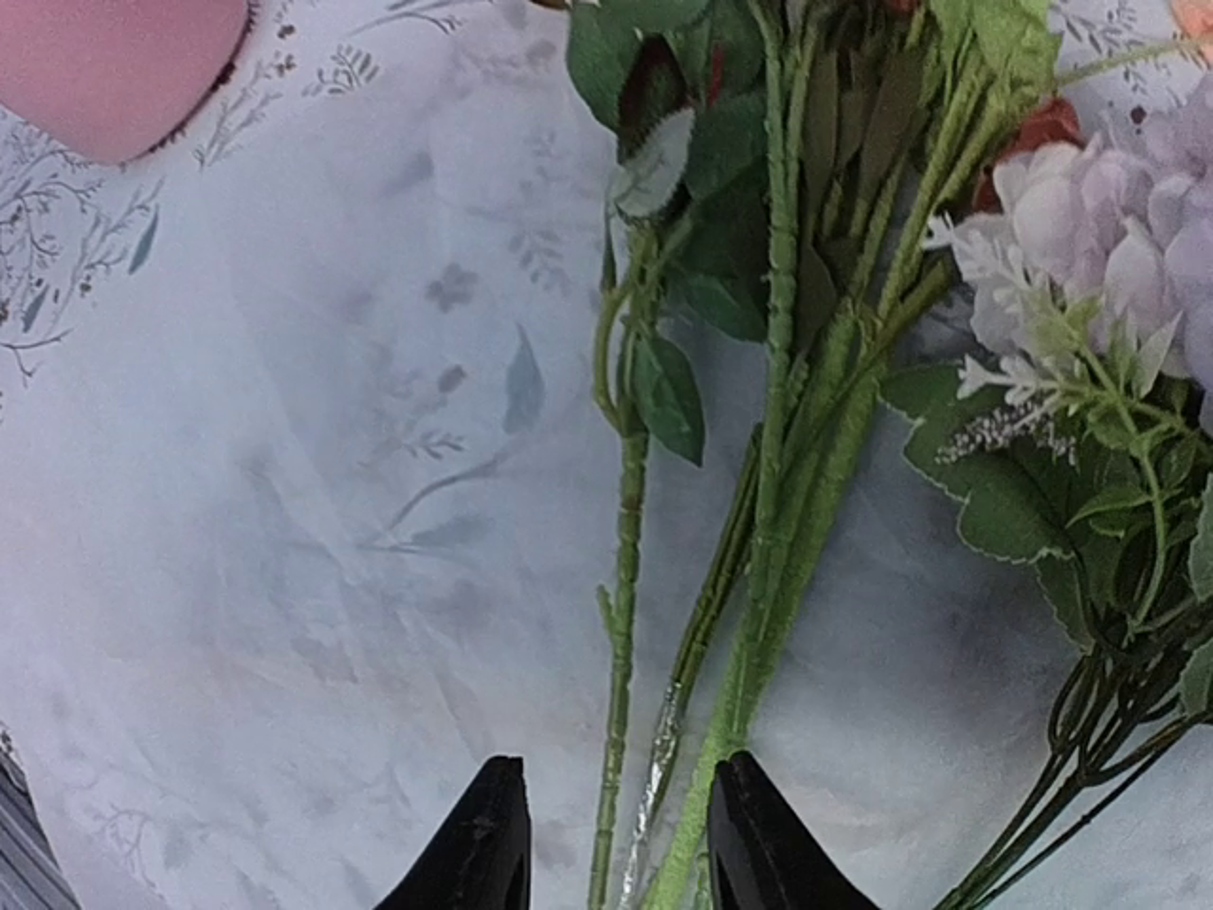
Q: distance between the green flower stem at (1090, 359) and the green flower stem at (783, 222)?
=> around 7.6 cm
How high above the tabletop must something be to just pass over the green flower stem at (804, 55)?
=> around 3.6 cm
